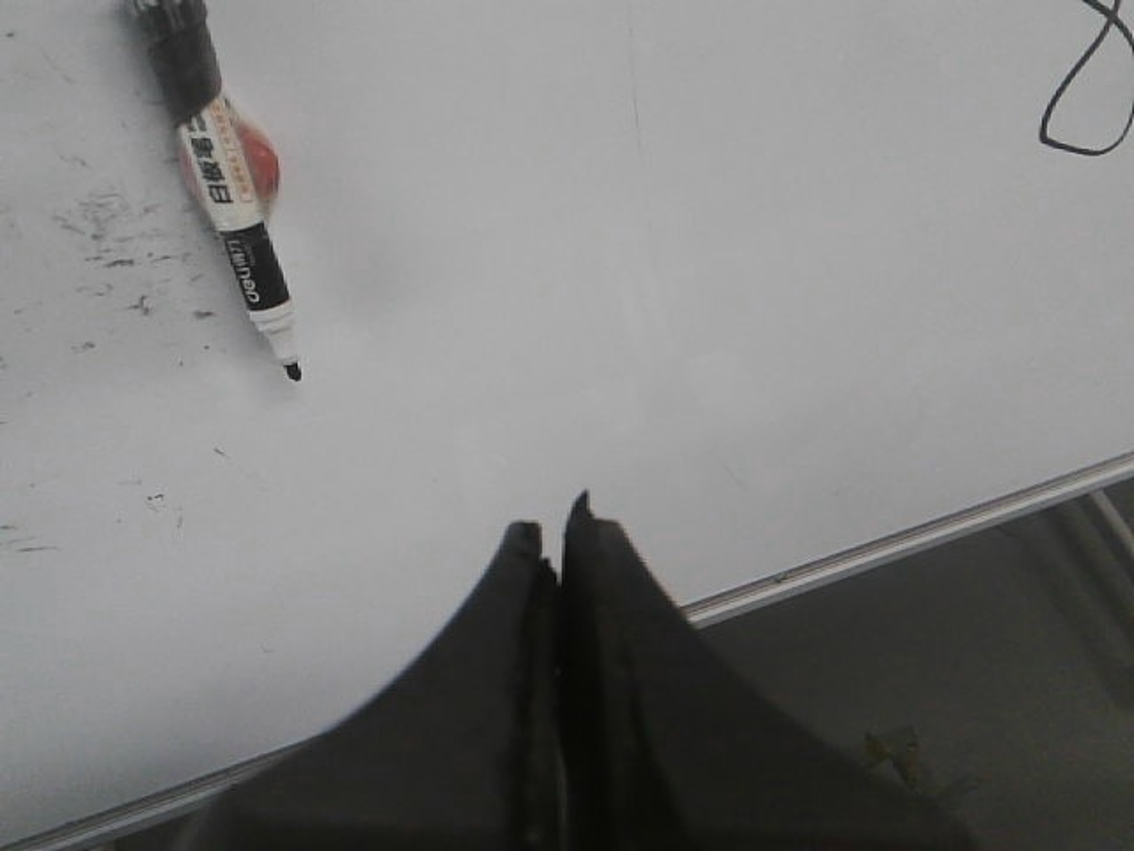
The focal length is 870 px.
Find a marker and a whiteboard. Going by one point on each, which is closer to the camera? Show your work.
Marker: at (183, 57), depth ≈ 25.0 cm
Whiteboard: at (746, 270), depth ≈ 37.0 cm
Compare the depths: 25.0 < 37.0
Closer: marker
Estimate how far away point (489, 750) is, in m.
0.07
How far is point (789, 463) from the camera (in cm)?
42.5
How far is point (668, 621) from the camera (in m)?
0.09
